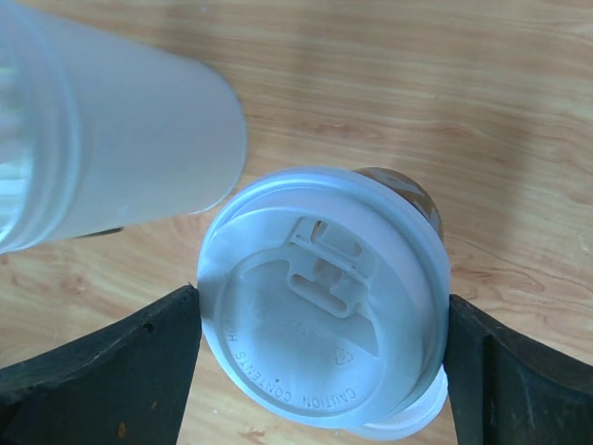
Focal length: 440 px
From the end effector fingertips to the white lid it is 0.020 meters.
